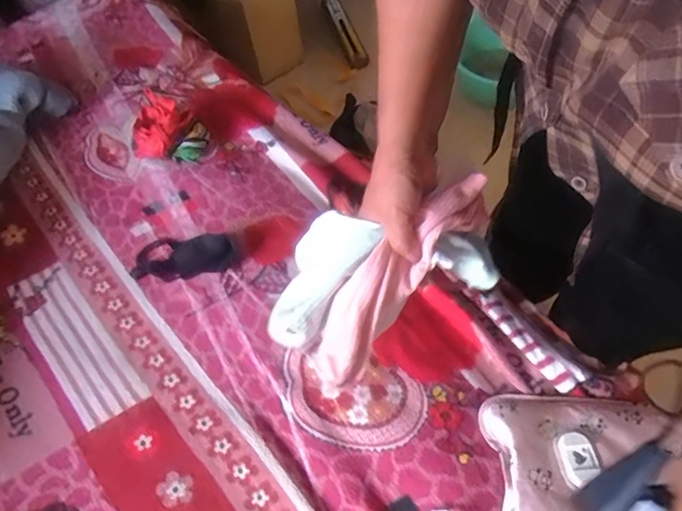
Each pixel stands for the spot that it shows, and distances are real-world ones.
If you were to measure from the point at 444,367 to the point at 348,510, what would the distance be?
0.642ft

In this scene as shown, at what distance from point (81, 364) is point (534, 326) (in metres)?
0.581

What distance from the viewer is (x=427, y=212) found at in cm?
42.5

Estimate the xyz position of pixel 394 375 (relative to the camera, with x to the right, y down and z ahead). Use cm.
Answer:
(6.5, 14.5, 60.0)

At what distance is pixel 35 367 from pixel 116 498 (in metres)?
0.200

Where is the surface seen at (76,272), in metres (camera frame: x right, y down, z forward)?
(-0.376, 0.025, 0.714)

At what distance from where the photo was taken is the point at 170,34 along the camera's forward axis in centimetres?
98.6

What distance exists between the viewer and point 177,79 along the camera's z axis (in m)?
0.920

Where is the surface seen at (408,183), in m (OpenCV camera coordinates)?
(0.056, -0.060, 0.410)

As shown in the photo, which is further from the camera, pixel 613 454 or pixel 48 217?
pixel 48 217

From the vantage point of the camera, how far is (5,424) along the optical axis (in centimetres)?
61.0

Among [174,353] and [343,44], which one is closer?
[174,353]

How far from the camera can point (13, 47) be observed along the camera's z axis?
3.189ft

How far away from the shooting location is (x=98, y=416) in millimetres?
603

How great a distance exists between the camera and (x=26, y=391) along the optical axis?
0.625 metres

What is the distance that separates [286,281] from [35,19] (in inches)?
33.30

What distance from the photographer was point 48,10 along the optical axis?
106.6 centimetres

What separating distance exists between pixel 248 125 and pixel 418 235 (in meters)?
0.514

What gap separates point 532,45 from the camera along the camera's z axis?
0.248 m

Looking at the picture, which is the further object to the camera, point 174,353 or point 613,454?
point 174,353

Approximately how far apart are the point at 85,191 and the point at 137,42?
1.283ft

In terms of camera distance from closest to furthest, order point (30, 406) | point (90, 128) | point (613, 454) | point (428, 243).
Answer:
1. point (428, 243)
2. point (613, 454)
3. point (30, 406)
4. point (90, 128)

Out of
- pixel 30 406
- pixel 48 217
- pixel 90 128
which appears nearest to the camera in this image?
pixel 30 406
